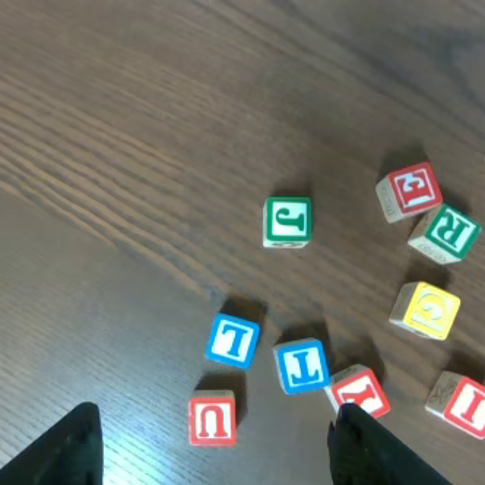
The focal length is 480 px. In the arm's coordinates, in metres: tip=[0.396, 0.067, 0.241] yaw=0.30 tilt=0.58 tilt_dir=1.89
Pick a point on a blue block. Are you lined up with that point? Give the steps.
Blue block: at (235, 333)
Spot straight below the gripper: (213, 356)
Offset right in the picture: about 0.014 m
Offset up in the picture: about 0.015 m
Picture right, in the arm's axes = (cos(yaw), sin(yaw)) = (cos(0.30), sin(0.30)) = (0.955, 0.296)
Picture up, in the arm's axes = (-sin(yaw), cos(yaw)) = (-0.296, 0.955)
Move = offset right * picture right + offset up * picture up = 0.014 * (0.955, 0.296) + 0.015 * (-0.296, 0.955) = (0.009, 0.018) m
Goal = tip + move = (0.396, 0.067) + (0.009, 0.018) = (0.405, 0.085) m
Length of the move = sqrt(0.009^2 + 0.018^2) = 0.02012 m
Lined up (within 0.02 m)? 0.02012 >= 0.02, so no
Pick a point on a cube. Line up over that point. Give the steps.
Cube: at (424, 308)
Spot straight below the gripper: (213, 356)
Offset right in the picture: about 0.138 m
Offset up in the picture: about 0.033 m
Picture right, in the arm's axes = (cos(yaw), sin(yaw)) = (cos(0.30), sin(0.30)) = (0.955, 0.296)
Picture up, in the arm's axes = (-sin(yaw), cos(yaw)) = (-0.296, 0.955)
Move = offset right * picture right + offset up * picture up = 0.138 * (0.955, 0.296) + 0.033 * (-0.296, 0.955) = (0.122, 0.072) m
Goal = tip + move = (0.396, 0.067) + (0.122, 0.072) = (0.518, 0.139) m
Length of the move = sqrt(0.122^2 + 0.072^2) = 0.142 m
Lined up to begin with (within 0.02 m)? 0.142 >= 0.02, so no
